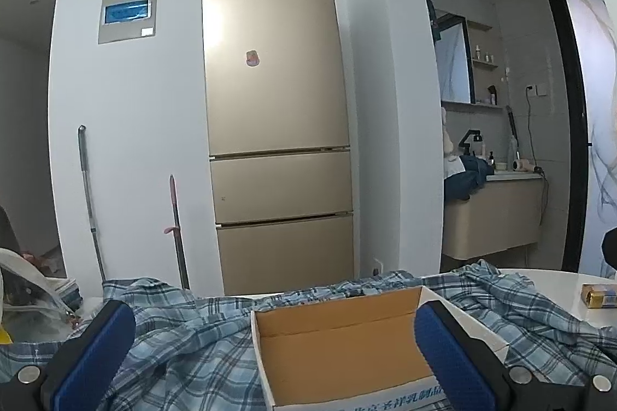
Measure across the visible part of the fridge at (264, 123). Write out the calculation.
True size ≈ 51.4 cm
Edges: (208, 128), (347, 118)
Apparent size = sqrt((347 - 208)^2 + (128 - 118)^2) = 139 px
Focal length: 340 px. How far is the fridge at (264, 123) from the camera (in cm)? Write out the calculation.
Distance = focal length * true size / apparent size = 340 * 51.4 / 139 = 125.7 cm
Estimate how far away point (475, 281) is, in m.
0.428
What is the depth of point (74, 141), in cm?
153.2
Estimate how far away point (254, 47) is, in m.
1.129
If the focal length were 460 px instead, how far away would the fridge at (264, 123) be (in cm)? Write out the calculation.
Distance = focal length * true size / apparent size = 460 * 51.4 / 139 = 170.1 cm
